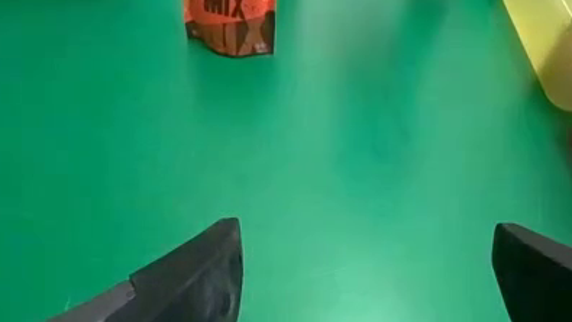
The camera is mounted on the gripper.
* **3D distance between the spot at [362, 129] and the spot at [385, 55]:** 8.8 centimetres
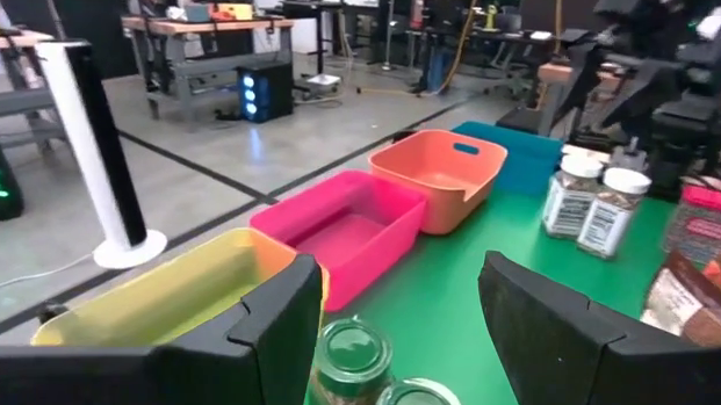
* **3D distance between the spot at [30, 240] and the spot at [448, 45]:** 449.2 centimetres
